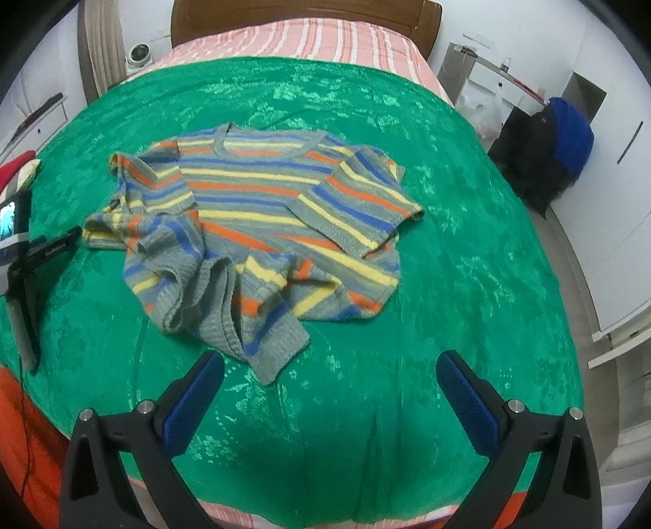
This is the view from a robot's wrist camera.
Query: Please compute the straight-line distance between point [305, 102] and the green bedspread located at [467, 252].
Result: Looks like 17.2 inches.
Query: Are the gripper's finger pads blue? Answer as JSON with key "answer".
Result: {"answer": "yes"}
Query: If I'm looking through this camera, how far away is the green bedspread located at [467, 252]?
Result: Maybe 11.0 inches.
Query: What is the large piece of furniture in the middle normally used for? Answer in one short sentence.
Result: It is normally used for sleeping.
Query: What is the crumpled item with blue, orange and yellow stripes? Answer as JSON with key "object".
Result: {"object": "sweater"}
